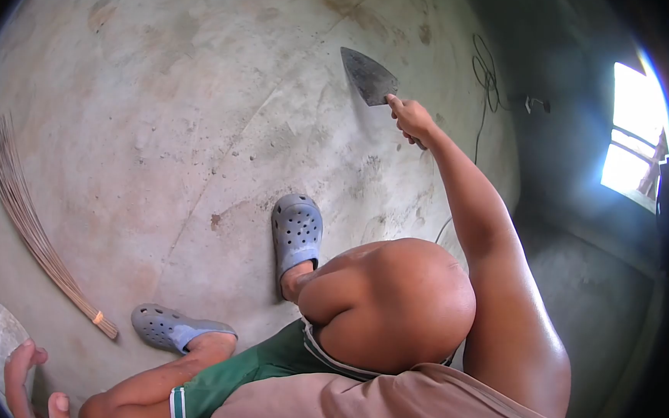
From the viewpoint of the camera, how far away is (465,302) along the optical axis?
0.574 feet

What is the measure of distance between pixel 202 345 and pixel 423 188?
33.84 inches

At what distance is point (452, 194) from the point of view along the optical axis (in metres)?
0.35

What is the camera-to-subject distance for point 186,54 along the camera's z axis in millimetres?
322

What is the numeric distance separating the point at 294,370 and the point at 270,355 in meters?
0.08

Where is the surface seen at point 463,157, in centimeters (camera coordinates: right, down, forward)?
(22.2, -8.8, 35.7)

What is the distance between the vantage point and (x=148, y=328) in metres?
0.36

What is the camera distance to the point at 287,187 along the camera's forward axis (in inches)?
21.33

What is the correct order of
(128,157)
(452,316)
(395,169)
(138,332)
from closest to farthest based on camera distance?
(452,316) → (128,157) → (138,332) → (395,169)

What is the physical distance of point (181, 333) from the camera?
412 millimetres

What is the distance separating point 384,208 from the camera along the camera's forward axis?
29.47 inches

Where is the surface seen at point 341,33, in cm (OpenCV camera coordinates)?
(3.0, -45.4, 48.8)

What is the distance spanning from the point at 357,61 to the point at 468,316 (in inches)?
22.58

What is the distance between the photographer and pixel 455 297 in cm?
17.4

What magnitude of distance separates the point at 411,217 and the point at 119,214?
89.1 centimetres

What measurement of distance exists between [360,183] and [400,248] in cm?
44.7

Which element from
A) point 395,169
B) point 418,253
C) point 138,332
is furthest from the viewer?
point 395,169

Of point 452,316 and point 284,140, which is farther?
point 284,140

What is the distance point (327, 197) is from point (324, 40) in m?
0.41

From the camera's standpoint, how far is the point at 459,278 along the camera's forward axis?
19.1 cm

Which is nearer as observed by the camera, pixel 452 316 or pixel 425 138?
pixel 452 316

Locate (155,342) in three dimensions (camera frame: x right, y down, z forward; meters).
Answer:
(-0.433, 0.329, 0.388)
